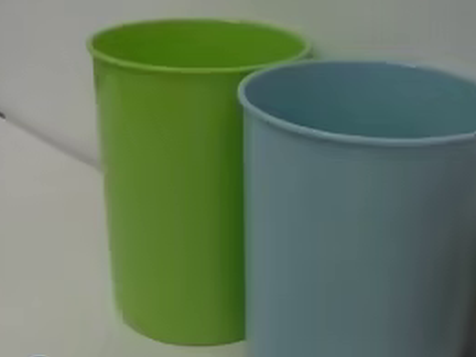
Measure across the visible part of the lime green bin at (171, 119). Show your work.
Actual span ≈ 25.9 cm
Edge pixels: (197, 21), (197, 343)
Apparent span = 343 - 21 = 322 px
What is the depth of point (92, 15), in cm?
77.8
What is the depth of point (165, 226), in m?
0.508
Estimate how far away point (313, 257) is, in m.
0.399
